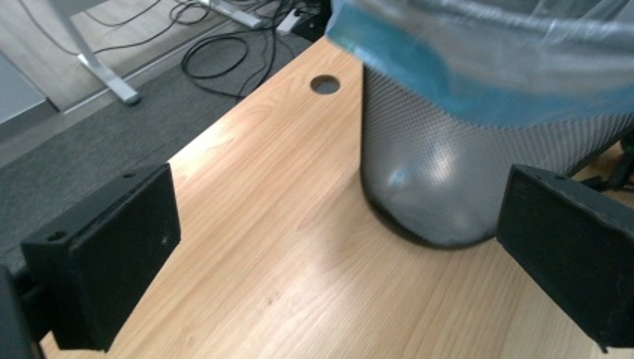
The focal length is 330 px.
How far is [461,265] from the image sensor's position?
354mm

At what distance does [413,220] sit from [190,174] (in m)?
0.291

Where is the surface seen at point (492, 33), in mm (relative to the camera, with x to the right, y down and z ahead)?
(78, -65, 143)

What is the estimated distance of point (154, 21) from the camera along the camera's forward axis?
1.847 m

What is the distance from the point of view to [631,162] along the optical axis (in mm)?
354

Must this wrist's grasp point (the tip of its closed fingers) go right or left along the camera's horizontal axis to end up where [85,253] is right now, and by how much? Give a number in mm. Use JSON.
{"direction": "left", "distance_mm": 52}

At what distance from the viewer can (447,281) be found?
34.4 cm

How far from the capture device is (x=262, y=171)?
0.435m

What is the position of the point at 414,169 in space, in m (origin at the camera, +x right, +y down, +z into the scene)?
(0.089, -0.009, 0.295)

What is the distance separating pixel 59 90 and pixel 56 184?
0.588 m

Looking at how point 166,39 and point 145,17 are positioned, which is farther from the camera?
point 145,17

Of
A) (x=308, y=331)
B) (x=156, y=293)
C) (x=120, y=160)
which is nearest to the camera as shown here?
(x=308, y=331)

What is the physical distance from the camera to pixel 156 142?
131.8 centimetres

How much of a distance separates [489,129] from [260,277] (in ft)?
0.867

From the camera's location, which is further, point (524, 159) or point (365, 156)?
point (365, 156)

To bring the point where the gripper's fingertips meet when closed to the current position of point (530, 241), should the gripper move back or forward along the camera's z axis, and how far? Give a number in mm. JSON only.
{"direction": "back", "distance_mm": 29}

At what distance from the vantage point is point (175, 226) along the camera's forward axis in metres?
0.092

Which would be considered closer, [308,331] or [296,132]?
[308,331]

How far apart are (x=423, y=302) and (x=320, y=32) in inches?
64.22

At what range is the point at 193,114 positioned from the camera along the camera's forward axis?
1404 millimetres

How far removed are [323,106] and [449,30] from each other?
1.162ft

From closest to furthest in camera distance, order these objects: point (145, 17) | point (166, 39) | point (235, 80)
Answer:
1. point (235, 80)
2. point (166, 39)
3. point (145, 17)

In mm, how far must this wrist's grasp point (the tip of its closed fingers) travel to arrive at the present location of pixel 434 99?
99

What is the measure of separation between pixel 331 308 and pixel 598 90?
0.279 m

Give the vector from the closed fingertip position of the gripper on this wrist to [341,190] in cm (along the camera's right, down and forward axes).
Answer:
(2.1, 1.2, 30.2)

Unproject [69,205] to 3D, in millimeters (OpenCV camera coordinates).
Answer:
(-895, 94, 1163)

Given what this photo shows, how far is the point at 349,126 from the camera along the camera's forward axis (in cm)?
47.4
